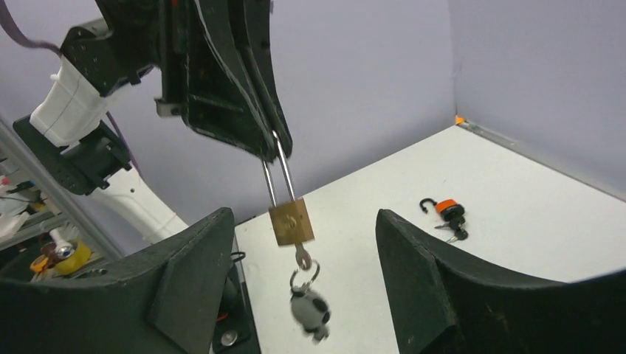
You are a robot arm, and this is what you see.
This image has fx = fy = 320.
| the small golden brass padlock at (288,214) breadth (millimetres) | 24 |
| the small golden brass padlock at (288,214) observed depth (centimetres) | 19.0 |
